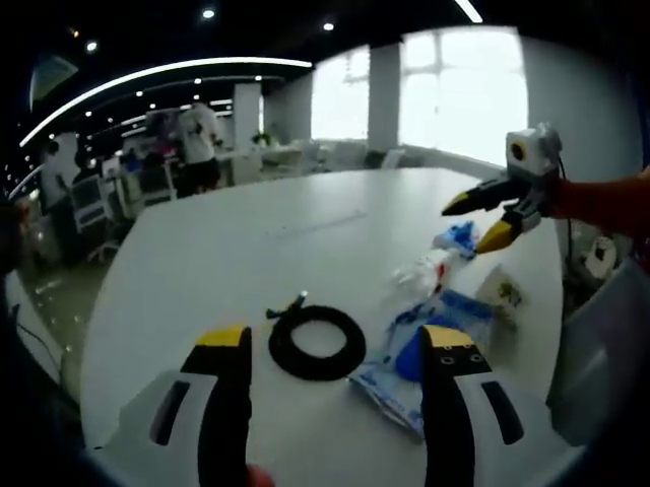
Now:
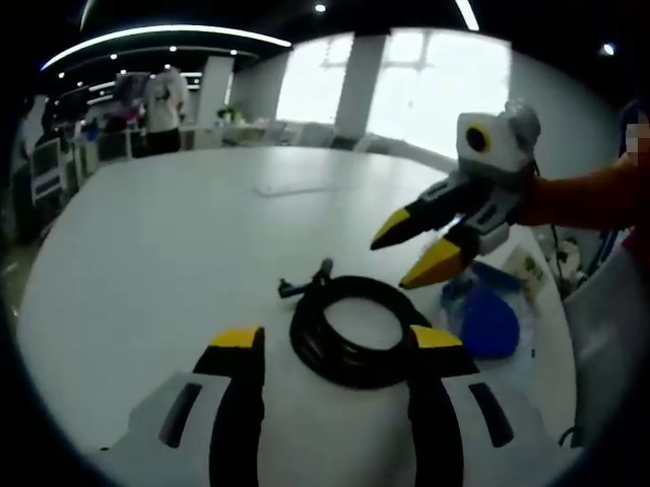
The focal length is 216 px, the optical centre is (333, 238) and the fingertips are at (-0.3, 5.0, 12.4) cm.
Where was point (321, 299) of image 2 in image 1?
[290, 323]
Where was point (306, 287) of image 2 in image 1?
[283, 313]
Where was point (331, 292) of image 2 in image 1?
[299, 317]
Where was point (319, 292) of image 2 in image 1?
[289, 318]
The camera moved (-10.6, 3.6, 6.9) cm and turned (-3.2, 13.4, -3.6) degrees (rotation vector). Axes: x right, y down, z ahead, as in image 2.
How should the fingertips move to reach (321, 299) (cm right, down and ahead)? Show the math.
Match in image 1: (290, 323)
Lens distortion: small
Without the rotation = (290, 323) rotated by (3.2, -13.4, 3.6) degrees = (230, 311)
Disparity in x = 230 − 321 = -91 px
Pixels from centre = 230 − 333 = -103 px
Depth = (focal length × move right − pixels from centre × move ahead) ÷ disparity = (216 × (-10.6) − (-103) × 6.9) ÷ (-91) = (-2289.6 − (-710.7)) ÷ (-91) = -1578.9 ÷ (-91) = 17.4 cm
Right of the camera ≈ -1.0 cm
Down from the camera ≈ 5.1 cm
From the fingertips = (right, down, depth) − fingertips = (-1.0, 5.1, 17.4) − (-0.3, 5.0, 12.4) = (-0.7, 0.1, 5.0) cm
Is that point where the fingertips would close? no
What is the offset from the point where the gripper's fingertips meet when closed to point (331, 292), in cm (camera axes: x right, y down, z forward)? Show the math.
Match in image 1: (299, 317)
Lens distortion: small
Without the rotation = (299, 317) rotated by (3.2, -13.4, 3.6) degrees = (241, 304)
Disparity in x = 241 − 331 = -90 px
Pixels from centre = 241 − 333 = -92 px
Depth = (focal length × move right − pixels from centre × move ahead) ÷ disparity = (216 × (-10.6) − (-92) × 6.9) ÷ (-90) = (-2289.6 − (-634.8)) ÷ (-90) = -1654.8 ÷ (-90) = 18.4 cm
Right of the camera = (x − centre x) × depth ÷ focal length = (331 − 333) × 18.4 ÷ 216 = -0.2 cm
Down from the camera = (y − centre y) × depth ÷ focal length = (292 − 238) × 18.4 ÷ 216 = 4.6 cm
From the fingertips = (right, down, depth) − fingertips = (-0.2, 4.6, 18.4) − (-0.3, 5.0, 12.4) = (0.1, -0.4, 6.0) cm
Is that point where the fingertips would close? no
